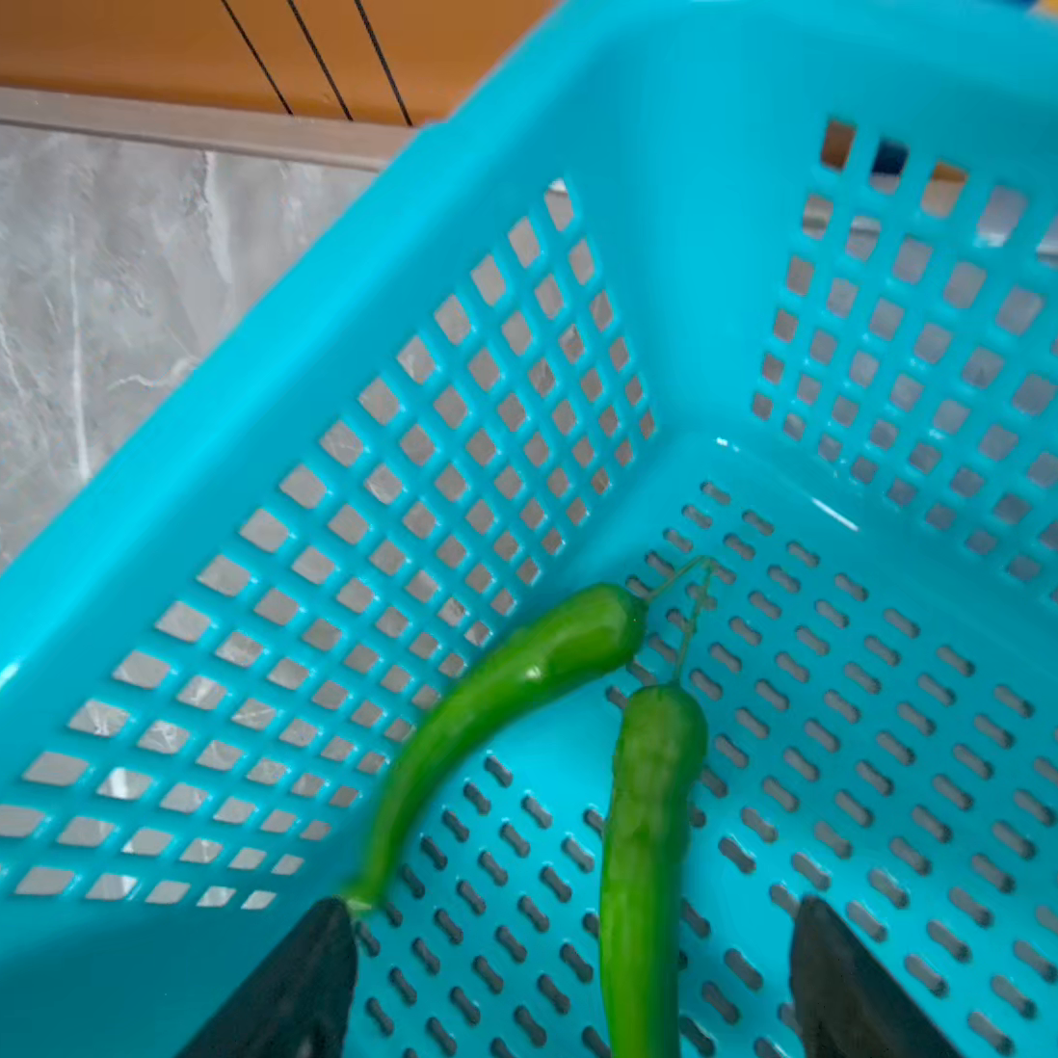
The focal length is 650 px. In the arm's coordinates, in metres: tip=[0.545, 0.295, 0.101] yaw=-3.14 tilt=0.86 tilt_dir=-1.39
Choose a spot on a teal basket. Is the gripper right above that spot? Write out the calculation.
Teal basket: pixel (975, 319)
Going straight down, the gripper lands at: (615, 909)
Offset right in the image ≈ 0.077 m
Offset up in the image ≈ 0.101 m
Image right, in the arm's axes = (cos(yaw), sin(yaw)) = (cos(-3.14), sin(-3.14)) = (-1.000, -0.002)
Image up, in the arm's axes = (-sin(yaw), cos(yaw)) = (0.002, -1.000)
Move = offset right × image right + offset up × image up = 0.077 × (-1.000, -0.002) + 0.101 × (0.002, -1.000) = (-0.077, -0.101) m
Target = tip + move = (0.545, 0.295) + (-0.077, -0.101) = (0.468, 0.194) m
Distance to move = √((-0.077)² + (-0.101)²) = 0.127 m
Lined up (within 0.02 m)? 0.127 ≥ 0.02, so no
